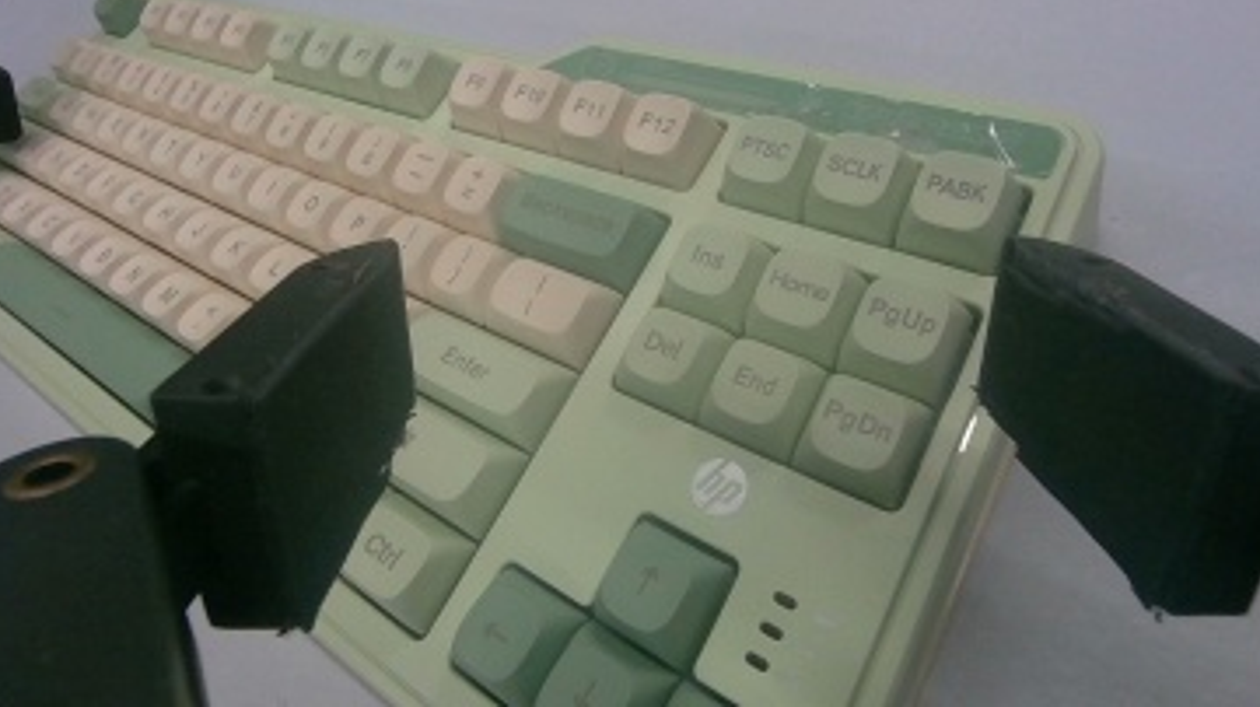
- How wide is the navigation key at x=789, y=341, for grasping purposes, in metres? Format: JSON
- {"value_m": 0.016}
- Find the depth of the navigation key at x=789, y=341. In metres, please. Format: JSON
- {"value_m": 0.137}
